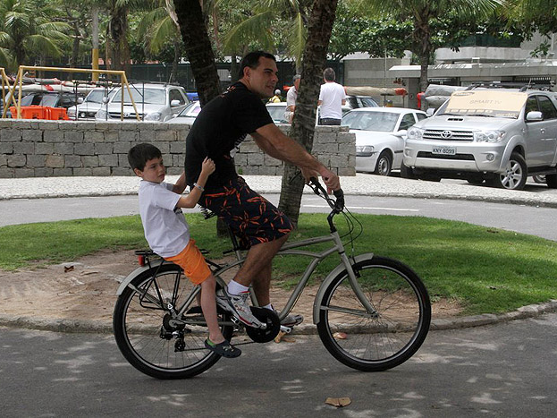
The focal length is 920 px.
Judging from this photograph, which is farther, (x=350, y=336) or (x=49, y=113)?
(x=49, y=113)

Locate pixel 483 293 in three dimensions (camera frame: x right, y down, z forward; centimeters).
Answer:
(164, 67, 743)

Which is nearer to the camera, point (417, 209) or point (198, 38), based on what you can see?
point (198, 38)

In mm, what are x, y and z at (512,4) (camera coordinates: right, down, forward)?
(7187, -6255, 28435)

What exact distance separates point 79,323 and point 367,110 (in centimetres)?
1557

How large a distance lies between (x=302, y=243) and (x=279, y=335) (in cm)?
122

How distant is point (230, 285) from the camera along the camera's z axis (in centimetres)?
534

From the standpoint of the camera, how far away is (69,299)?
24.3 feet

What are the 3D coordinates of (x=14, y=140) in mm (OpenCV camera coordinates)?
(-5129, -1339, 17943)

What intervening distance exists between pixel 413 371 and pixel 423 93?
23.4m

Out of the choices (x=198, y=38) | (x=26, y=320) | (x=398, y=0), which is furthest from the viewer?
(x=398, y=0)

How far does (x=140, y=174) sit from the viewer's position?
17.6 feet

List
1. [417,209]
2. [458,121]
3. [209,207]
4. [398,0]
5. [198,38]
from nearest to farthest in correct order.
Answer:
1. [209,207]
2. [198,38]
3. [417,209]
4. [458,121]
5. [398,0]

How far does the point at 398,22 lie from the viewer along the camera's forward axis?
150ft

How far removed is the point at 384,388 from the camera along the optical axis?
17.2ft

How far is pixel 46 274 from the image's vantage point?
8358 millimetres

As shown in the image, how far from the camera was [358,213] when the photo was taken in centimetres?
1306

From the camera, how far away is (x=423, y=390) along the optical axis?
518cm

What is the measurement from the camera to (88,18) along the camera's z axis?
59.0 metres

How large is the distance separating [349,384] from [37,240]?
229 inches

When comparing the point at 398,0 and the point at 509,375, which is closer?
the point at 509,375

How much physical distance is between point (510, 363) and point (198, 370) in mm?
1943

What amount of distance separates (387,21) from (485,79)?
5.97m
